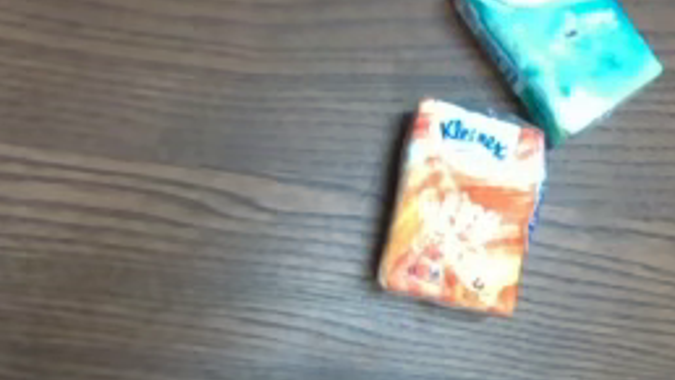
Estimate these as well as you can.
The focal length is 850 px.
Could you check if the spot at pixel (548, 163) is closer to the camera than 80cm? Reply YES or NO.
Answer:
YES
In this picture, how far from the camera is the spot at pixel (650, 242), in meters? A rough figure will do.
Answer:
Roughly 0.35m.
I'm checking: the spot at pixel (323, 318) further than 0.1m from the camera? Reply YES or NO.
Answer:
YES
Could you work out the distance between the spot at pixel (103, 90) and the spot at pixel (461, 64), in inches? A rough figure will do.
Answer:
That's roughly 6in.
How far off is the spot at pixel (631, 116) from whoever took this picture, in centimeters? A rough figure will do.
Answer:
I'd estimate 36cm.
